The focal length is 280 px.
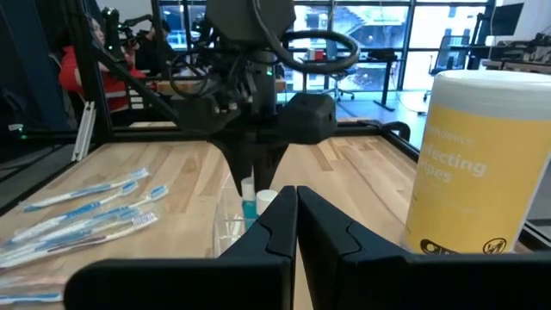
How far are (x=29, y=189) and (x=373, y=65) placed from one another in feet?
15.346

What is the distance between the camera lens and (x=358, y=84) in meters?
4.546

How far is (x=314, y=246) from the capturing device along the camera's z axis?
8.0 centimetres

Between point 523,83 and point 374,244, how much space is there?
244mm

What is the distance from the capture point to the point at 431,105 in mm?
274

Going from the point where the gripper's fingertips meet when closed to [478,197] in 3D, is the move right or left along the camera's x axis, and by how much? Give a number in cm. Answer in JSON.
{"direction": "right", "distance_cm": 17.6}

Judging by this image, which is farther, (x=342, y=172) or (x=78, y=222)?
(x=342, y=172)

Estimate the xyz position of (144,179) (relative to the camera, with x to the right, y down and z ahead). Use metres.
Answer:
(-0.240, 0.050, 0.517)

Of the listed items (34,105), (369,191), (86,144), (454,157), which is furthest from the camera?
(34,105)

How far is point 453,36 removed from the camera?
4203 millimetres

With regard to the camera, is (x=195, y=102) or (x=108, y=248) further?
(x=108, y=248)

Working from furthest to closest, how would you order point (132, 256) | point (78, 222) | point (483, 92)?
point (78, 222) → point (132, 256) → point (483, 92)

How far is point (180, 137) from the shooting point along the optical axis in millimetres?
707

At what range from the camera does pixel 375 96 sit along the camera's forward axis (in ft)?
14.827

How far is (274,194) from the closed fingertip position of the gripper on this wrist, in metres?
0.192

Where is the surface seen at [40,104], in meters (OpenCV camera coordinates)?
(-2.323, -0.475, 2.751)

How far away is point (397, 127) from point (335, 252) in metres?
0.734

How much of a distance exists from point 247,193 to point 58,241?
26.1cm

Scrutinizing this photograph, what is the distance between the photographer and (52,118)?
2859 millimetres

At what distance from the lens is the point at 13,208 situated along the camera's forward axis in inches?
16.98

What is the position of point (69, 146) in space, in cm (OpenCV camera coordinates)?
(-50.3, -1.4, 68.2)

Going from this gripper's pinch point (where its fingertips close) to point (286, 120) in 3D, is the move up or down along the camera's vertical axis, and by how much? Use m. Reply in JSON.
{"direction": "up", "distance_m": 0.047}

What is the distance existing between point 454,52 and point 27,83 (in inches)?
212.77

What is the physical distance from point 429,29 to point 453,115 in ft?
16.979

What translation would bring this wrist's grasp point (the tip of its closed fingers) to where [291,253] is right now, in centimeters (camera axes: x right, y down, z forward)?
(-0.7, 0.3, -4.9)

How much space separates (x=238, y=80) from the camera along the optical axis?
0.841 feet
